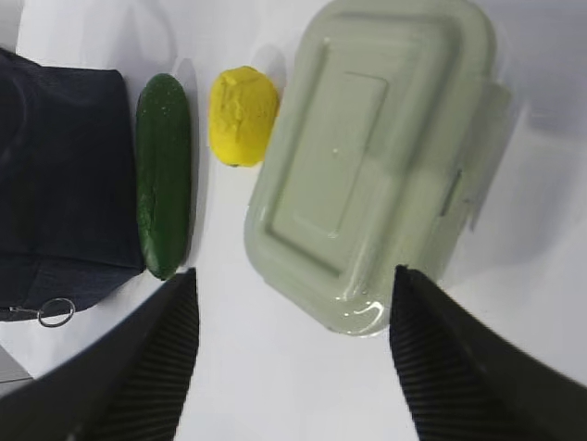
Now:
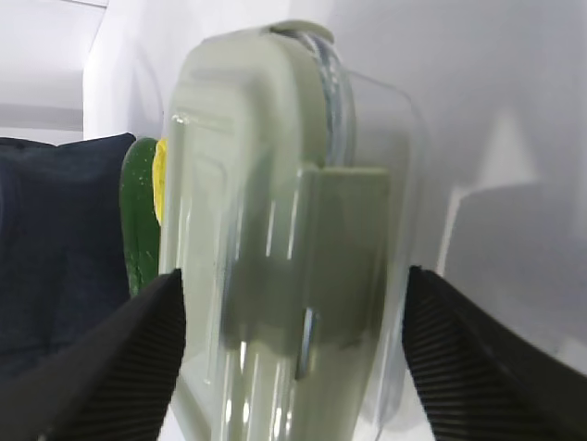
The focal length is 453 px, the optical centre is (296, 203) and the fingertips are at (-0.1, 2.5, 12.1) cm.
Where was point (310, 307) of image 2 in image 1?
[464, 168]
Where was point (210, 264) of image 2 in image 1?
[355, 148]
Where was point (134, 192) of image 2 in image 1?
[156, 119]
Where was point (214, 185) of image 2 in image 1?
[368, 93]
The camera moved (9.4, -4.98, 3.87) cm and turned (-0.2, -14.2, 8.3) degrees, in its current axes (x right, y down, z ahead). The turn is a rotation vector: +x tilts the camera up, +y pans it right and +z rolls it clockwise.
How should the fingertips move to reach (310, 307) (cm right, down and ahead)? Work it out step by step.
Same point in image 1: (464, 168)
Lens distortion: small
Without the rotation = (464, 168) rotated by (0.2, 14.2, -8.3) degrees = (599, 125)
Parallax in x = 599 - 310 = 289 px
Pixels from centre = 599 - 296 = 303 px
Depth = (focal length · move right - pixels from centre · move ahead) / parallax = (453 · 9.4 - 303 · 3.87) / 289 = (4258.2 - 1172.61) / 289 = 3085.59 / 289 = 10.7 cm
Right of the camera = (x - centre x) · depth / focal length = (310 - 296) · 10.7 / 453 = 0.3 cm
Down from the camera = (y - centre y) · depth / focal length = (307 - 203) · 10.7 / 453 = 2.5 cm
From the fingertips = (right, down, depth) - fingertips = (0.3, 2.5, 10.7) - (-0.1, 2.5, 12.1) = (0.4, 0.0, -1.4) cm
Between the fingers? yes
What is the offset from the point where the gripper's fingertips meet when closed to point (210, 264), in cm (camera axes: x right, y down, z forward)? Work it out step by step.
Same point in image 1: (355, 148)
Lens distortion: small
Without the rotation = (355, 148) rotated by (0.2, 14.2, -8.3) degrees = (466, 126)
Parallax in x = 466 - 210 = 256 px
Pixels from centre = 466 - 296 = 170 px
Depth = (focal length · move right - pixels from centre · move ahead) / parallax = (453 · 9.4 - 170 · 3.87) / 256 = (4258.2 - 657.9) / 256 = 3600.3 / 256 = 14.1 cm
Right of the camera = (x - centre x) · depth / focal length = (210 - 296) · 14.1 / 453 = -2.7 cm
Down from the camera = (y - centre y) · depth / focal length = (264 - 203) · 14.1 / 453 = 1.9 cm
From the fingertips = (right, down, depth) - fingertips = (-2.7, 1.9, 14.1) - (-0.1, 2.5, 12.1) = (-2.6, -0.6, 2.0) cm
Between the fingers? no
